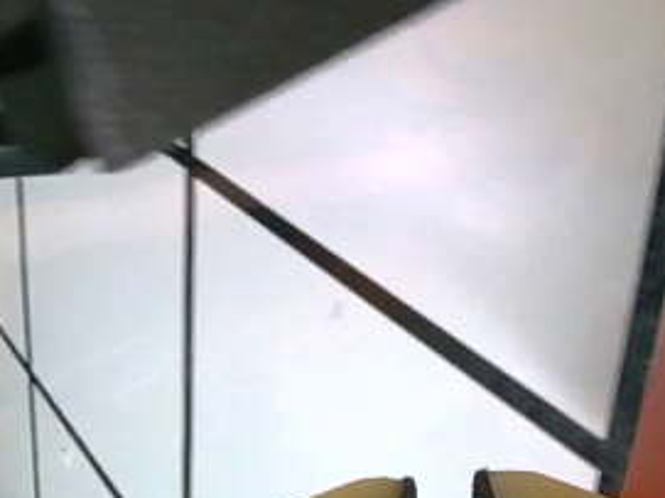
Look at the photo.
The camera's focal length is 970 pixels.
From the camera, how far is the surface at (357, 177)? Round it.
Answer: around 5 inches
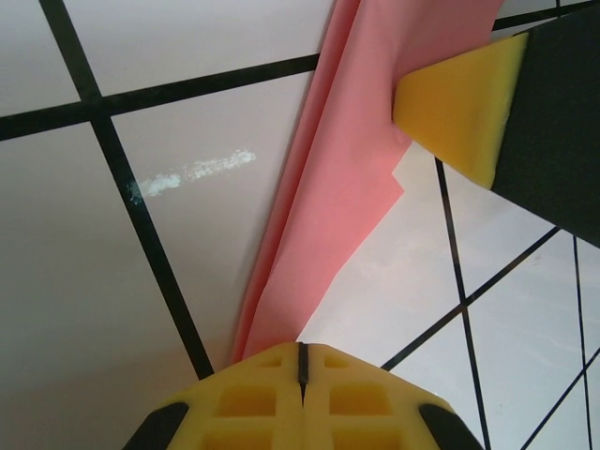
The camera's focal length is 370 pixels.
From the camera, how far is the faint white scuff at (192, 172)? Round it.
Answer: around 3 inches
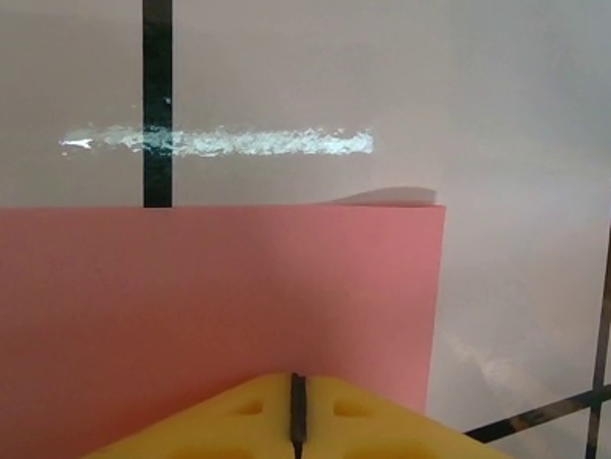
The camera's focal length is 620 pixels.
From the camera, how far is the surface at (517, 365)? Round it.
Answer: around 5 inches
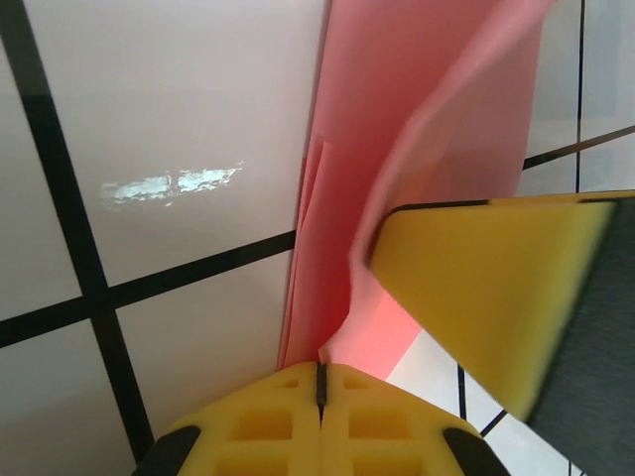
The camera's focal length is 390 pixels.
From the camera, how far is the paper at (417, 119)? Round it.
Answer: around 4 inches
